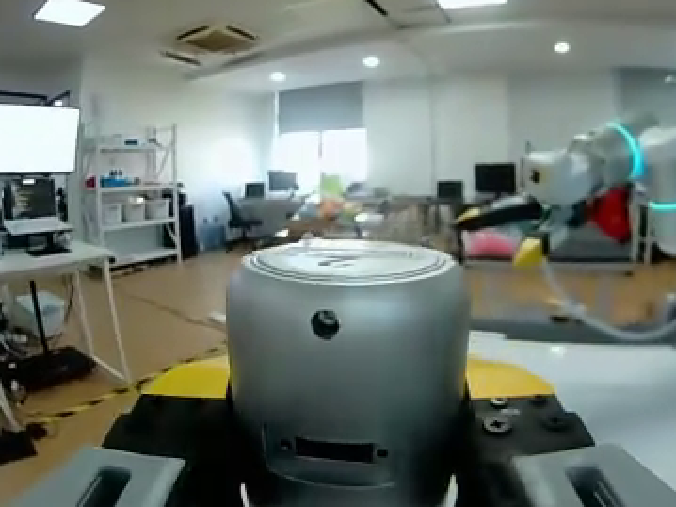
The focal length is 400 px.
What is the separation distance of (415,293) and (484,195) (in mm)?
4971

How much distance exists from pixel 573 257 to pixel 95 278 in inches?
171.23

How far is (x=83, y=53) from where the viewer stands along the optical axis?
3624mm

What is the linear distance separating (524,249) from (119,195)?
478.2 centimetres

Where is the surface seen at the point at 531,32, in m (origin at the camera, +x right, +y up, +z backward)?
(1.966, 2.158, -3.221)

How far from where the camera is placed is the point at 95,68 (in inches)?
149.98

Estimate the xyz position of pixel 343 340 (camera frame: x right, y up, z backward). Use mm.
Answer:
(1, -16, -70)

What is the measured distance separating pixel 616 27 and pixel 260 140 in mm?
5295

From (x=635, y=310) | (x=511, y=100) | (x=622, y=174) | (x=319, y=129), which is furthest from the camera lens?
(x=319, y=129)

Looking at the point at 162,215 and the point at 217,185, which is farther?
the point at 217,185

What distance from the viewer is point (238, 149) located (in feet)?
19.37

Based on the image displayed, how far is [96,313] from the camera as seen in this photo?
285.8cm

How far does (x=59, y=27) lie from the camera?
276.3cm

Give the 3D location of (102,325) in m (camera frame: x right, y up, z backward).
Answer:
(-1.791, -0.613, -2.657)

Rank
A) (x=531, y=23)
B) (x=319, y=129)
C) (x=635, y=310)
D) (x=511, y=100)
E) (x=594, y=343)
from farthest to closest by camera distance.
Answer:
(x=319, y=129) > (x=511, y=100) > (x=531, y=23) > (x=635, y=310) > (x=594, y=343)

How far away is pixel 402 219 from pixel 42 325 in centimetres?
315.4

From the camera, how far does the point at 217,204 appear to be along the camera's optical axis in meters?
5.74

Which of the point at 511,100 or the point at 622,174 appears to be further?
the point at 511,100

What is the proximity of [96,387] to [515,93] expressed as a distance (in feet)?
17.05

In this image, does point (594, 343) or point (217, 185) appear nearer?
point (594, 343)

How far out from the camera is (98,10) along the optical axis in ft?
8.44

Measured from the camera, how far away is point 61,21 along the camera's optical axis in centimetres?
256.8

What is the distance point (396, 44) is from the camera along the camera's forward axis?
150.54 inches
